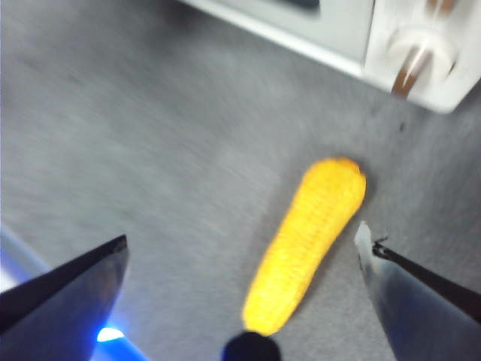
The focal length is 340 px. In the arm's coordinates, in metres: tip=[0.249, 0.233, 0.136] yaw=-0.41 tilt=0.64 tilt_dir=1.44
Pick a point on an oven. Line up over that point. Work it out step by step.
Oven: pixel (339, 29)
Where the gripper would land: (275, 253)
Error right in the picture ≈ 0.046 m
Error up in the picture ≈ 0.135 m
Picture right, in the arm's axes = (cos(yaw), sin(yaw)) = (cos(-0.41), sin(-0.41)) = (0.917, -0.399)
Picture up, in the arm's axes = (-sin(yaw), cos(yaw)) = (0.399, 0.917)
Move = error right * picture right + error up * picture up = 0.046 * (0.917, -0.399) + 0.135 * (0.399, 0.917) = (0.096, 0.105) m
New position = tip + move = (0.249, 0.233) + (0.096, 0.105) = (0.345, 0.338) m
Distance to move = sqrt(0.096^2 + 0.105^2) = 0.142 m
Already lined up (within 0.02 m)? 0.142 >= 0.02, so no
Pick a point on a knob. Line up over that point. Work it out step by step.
Knob: pixel (417, 56)
Where the gripper would land: (275, 253)
Error right in the picture ≈ 0.081 m
Error up in the picture ≈ 0.097 m
Picture right, in the arm's axes = (cos(yaw), sin(yaw)) = (cos(-0.41), sin(-0.41)) = (0.917, -0.399)
Picture up, in the arm's axes = (-sin(yaw), cos(yaw)) = (0.399, 0.917)
Move = error right * picture right + error up * picture up = 0.081 * (0.917, -0.399) + 0.097 * (0.399, 0.917) = (0.113, 0.057) m
New position = tip + move = (0.249, 0.233) + (0.113, 0.057) = (0.362, 0.290) m
Distance to move = sqrt(0.113^2 + 0.057^2) = 0.127 m
Already lined up (within 0.02 m)? 0.127 >= 0.02, so no
